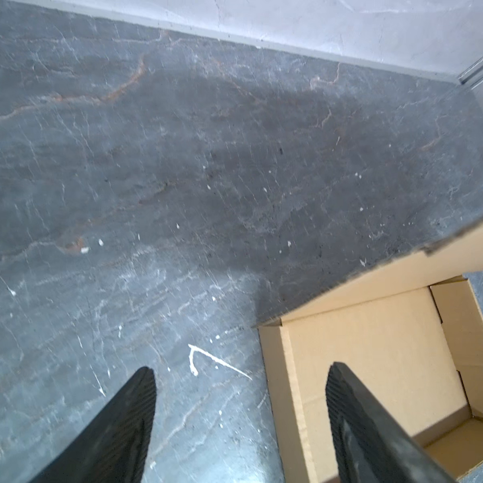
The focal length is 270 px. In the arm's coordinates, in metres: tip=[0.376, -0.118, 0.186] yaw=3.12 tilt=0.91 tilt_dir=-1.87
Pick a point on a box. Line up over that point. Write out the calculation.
Box: pixel (400, 323)
Where the gripper would land: (176, 365)
Error right in the image ≈ 0.283 m
Error up in the image ≈ 0.039 m
Image right, in the arm's axes = (cos(yaw), sin(yaw)) = (cos(3.12), sin(3.12)) = (-1.000, 0.022)
Image up, in the arm's axes = (-sin(yaw), cos(yaw)) = (-0.022, -1.000)
Move = error right × image right + error up × image up = 0.283 × (-1.000, 0.022) + 0.039 × (-0.022, -1.000) = (-0.284, -0.033) m
New position = tip + move = (0.376, -0.118) + (-0.284, -0.033) = (0.092, -0.151) m
Length of the move = √((-0.284)² + (-0.033)²) = 0.286 m
Lined up already (within 0.02 m)? 0.286 ≥ 0.02, so no
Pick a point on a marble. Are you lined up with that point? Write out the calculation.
Marble: pixel (118, 185)
Where the gripper would land: (176, 365)
Error right in the image ≈ -0.071 m
Error up in the image ≈ 0.157 m
Image right, in the arm's axes = (cos(yaw), sin(yaw)) = (cos(3.12), sin(3.12)) = (-1.000, 0.022)
Image up, in the arm's axes = (-sin(yaw), cos(yaw)) = (-0.022, -1.000)
Move = error right × image right + error up × image up = -0.071 × (-1.000, 0.022) + 0.157 × (-0.022, -1.000) = (0.068, -0.159) m
New position = tip + move = (0.376, -0.118) + (0.068, -0.159) = (0.444, -0.277) m
Length of the move = √(0.068² + (-0.159)²) = 0.173 m
Lined up (within 0.02 m)? 0.173 ≥ 0.02, so no
